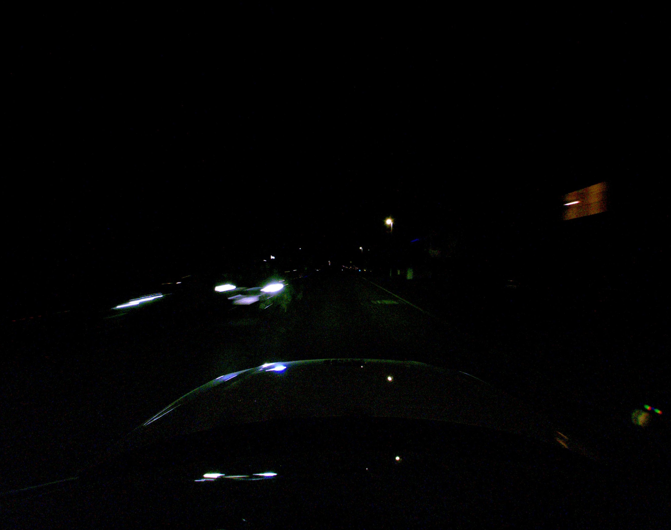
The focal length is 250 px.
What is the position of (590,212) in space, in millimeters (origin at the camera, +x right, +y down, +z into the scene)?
(9851, -1974, 9898)

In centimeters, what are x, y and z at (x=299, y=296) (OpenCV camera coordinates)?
(-178, 141, 1097)

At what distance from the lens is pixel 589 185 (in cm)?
988

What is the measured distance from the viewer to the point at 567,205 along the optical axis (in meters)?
12.5

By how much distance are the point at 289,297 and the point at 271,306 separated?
2.38 ft

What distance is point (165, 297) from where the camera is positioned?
6585 millimetres

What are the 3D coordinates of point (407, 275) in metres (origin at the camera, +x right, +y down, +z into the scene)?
(6.97, 1.27, 26.16)

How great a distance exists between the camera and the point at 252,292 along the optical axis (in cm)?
756

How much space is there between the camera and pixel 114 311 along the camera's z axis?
5146 millimetres

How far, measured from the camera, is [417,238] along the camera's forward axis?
94.4 feet

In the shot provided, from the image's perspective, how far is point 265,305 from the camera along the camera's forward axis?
25.2ft

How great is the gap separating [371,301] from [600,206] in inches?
368

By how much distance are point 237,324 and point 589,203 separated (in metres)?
13.5

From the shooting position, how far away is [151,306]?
6105mm

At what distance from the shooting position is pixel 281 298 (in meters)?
7.72
